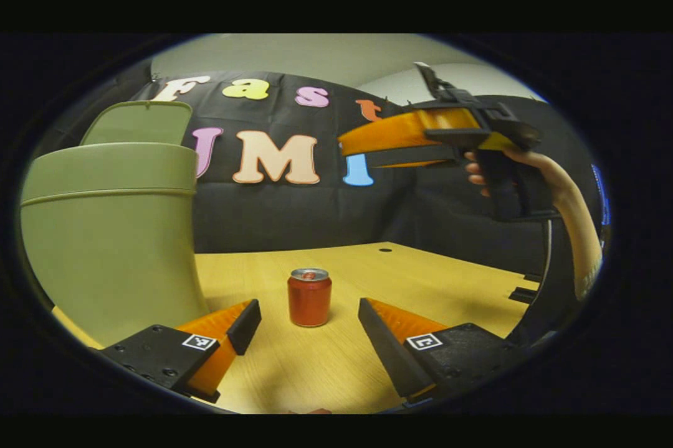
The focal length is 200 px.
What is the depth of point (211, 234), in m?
0.70
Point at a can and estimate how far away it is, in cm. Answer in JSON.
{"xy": [309, 297], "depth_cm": 23.7}
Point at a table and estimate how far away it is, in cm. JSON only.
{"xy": [319, 367], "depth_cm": 16.5}
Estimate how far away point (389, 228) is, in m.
0.96
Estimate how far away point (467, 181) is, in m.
0.65
